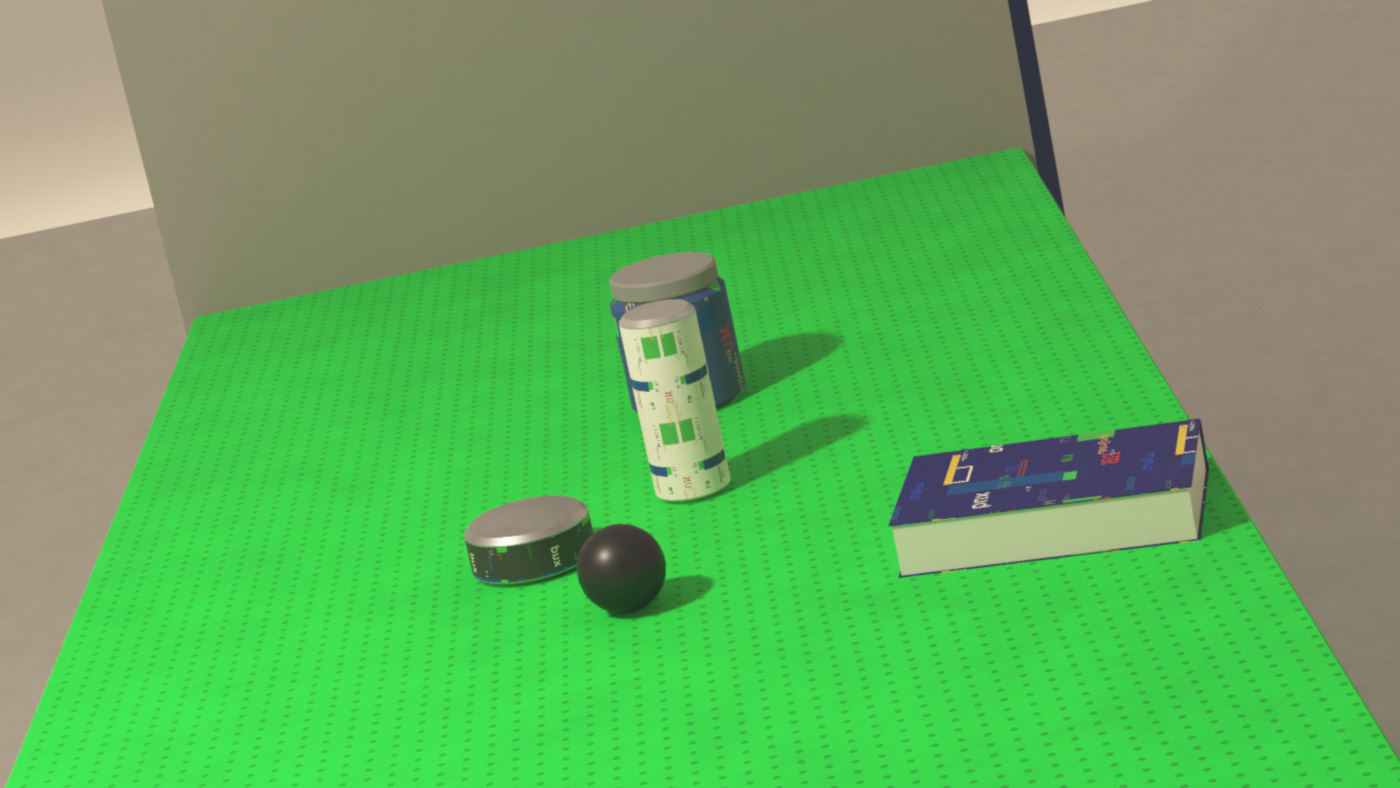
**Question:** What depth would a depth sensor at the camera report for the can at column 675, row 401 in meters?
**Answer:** about 2.32 m

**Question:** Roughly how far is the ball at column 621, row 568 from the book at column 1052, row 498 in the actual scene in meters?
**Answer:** about 0.27 m

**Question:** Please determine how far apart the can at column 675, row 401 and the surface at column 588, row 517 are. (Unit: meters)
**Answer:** about 0.11 m

